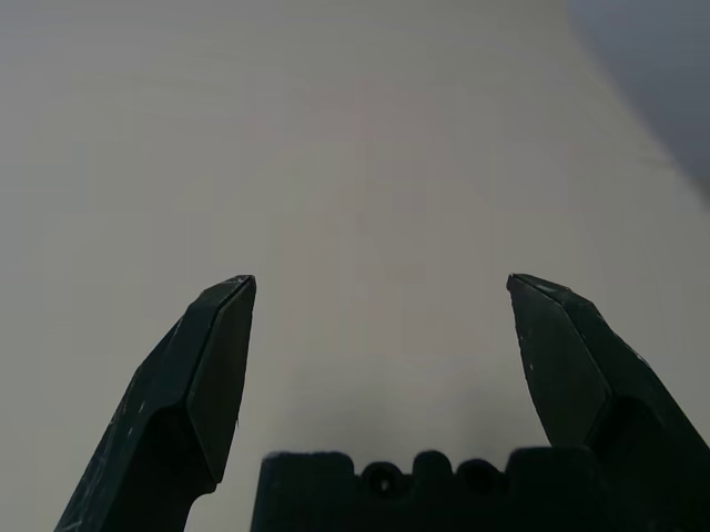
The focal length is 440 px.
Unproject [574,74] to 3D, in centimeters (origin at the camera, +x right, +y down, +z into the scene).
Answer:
(27.6, -23.2, 52.9)

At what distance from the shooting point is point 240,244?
27.2 cm

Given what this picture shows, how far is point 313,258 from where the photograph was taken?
0.883ft

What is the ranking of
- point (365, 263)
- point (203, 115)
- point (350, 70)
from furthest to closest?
1. point (350, 70)
2. point (203, 115)
3. point (365, 263)

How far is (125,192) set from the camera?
29.4 centimetres

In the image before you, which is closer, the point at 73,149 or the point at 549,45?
the point at 73,149

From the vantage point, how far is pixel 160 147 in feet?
1.092

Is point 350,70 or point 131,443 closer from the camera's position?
point 131,443

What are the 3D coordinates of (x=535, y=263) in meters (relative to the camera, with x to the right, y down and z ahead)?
(0.123, -0.001, 0.287)

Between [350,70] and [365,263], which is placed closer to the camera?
[365,263]

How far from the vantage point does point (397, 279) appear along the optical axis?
263 millimetres

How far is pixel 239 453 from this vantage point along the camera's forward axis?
0.186 m

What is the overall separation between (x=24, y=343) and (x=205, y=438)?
0.608 ft

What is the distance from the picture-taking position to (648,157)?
0.403 m

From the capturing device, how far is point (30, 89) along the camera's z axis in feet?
1.225

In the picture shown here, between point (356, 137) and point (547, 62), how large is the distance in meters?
0.334

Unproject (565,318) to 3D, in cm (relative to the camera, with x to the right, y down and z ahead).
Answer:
(4.7, 1.2, 9.3)

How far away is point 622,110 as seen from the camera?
0.472 meters

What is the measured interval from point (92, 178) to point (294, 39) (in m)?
0.315

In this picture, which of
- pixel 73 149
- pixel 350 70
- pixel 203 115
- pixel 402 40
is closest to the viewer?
pixel 73 149

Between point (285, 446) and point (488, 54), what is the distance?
20.94 inches

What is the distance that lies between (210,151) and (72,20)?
314 mm

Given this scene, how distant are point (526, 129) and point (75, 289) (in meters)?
0.393
